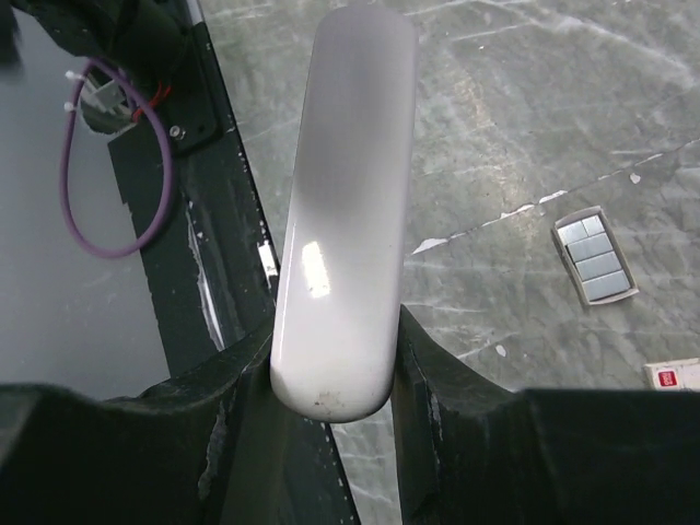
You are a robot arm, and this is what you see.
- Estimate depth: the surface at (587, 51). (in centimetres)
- 29.7 cm
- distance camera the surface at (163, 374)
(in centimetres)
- 35.7 cm
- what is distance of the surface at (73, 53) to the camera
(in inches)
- 12.6 in
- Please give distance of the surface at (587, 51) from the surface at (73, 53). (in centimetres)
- 37.5 cm
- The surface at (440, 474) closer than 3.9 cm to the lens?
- No
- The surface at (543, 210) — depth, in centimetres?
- 29.2 cm
